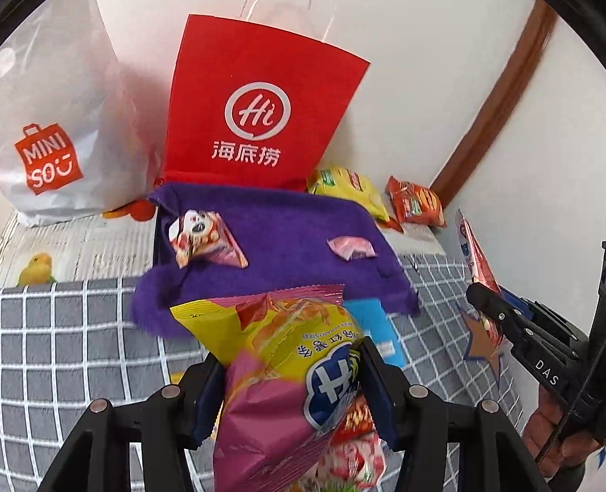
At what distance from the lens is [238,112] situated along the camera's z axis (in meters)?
0.290

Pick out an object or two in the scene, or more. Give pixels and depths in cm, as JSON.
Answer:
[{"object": "purple towel", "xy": [299, 239], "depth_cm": 38.4}, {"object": "chip bag", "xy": [273, 386], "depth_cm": 7.0}]

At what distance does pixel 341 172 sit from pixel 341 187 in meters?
0.053

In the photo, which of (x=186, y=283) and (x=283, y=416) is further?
(x=186, y=283)

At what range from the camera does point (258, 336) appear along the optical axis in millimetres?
87

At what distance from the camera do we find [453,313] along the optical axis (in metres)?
0.412

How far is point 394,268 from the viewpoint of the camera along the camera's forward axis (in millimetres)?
369

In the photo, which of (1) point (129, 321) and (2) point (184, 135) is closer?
(1) point (129, 321)

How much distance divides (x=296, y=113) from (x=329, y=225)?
19.2 cm

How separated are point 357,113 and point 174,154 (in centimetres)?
35.5

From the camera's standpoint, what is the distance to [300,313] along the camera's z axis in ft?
0.318

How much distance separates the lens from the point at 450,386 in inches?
11.70

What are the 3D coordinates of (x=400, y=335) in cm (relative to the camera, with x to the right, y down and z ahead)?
(13.9, 12.3, 33.2)

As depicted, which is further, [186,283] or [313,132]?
[313,132]

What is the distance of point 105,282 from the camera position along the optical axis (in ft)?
0.713

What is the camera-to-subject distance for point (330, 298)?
0.117 metres

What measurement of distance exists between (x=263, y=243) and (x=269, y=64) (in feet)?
0.774

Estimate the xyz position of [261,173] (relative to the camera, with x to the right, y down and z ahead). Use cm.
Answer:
(-6.0, -10.8, 36.8)
